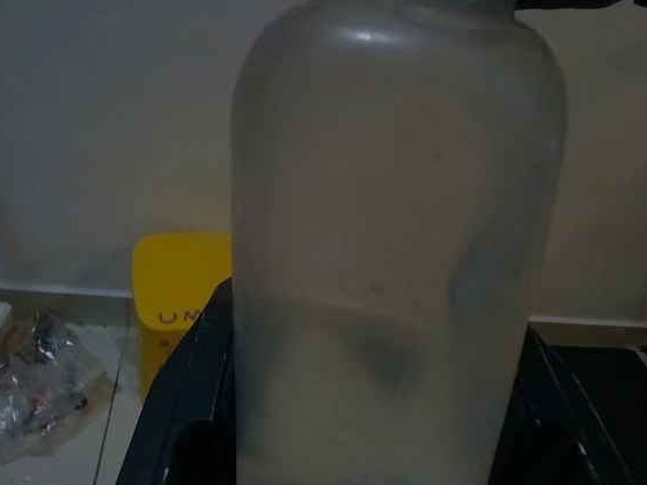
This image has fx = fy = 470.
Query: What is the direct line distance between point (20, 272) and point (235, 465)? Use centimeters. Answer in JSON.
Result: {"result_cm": 101.3}
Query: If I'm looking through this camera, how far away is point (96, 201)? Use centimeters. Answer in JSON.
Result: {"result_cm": 82.2}
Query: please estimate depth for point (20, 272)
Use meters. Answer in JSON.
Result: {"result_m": 0.898}
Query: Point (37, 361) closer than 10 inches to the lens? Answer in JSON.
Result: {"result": false}
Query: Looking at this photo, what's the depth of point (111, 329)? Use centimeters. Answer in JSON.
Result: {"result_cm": 100.0}
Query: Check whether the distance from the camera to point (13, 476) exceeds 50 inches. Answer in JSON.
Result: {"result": false}
